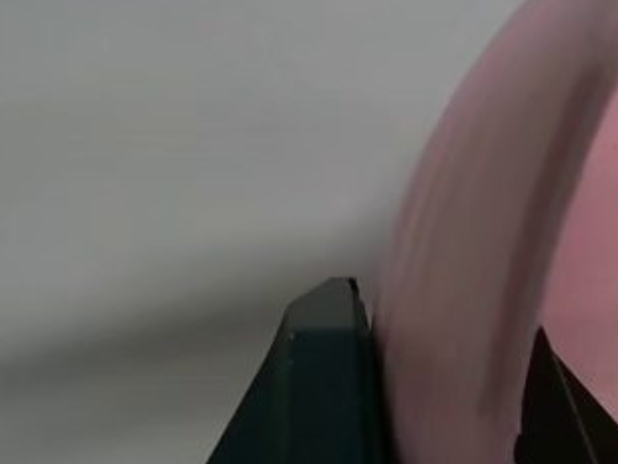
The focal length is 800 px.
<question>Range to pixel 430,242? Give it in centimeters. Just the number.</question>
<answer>7.0</answer>
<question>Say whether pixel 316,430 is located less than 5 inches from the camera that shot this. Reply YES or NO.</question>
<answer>YES</answer>
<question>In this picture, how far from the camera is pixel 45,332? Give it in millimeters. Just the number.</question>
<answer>141</answer>
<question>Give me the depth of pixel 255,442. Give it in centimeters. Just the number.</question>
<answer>6.6</answer>
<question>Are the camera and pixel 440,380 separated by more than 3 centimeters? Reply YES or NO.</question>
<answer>YES</answer>
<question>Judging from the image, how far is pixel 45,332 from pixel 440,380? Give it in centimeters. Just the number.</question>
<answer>9.6</answer>
